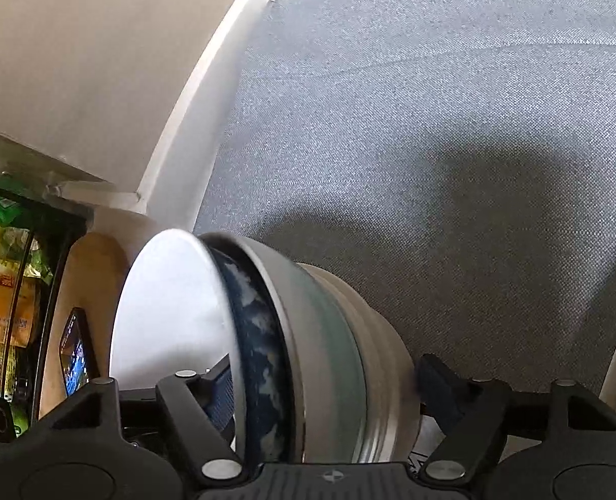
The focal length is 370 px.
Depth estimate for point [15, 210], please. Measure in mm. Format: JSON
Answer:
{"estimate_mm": 384}
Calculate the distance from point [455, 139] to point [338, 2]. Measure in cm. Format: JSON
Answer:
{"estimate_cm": 17.3}
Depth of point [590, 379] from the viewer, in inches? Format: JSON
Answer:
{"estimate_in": 4.3}
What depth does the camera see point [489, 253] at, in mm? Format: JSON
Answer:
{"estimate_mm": 150}
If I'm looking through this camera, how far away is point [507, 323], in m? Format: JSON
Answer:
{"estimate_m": 0.137}
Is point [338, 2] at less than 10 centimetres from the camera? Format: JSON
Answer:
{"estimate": false}
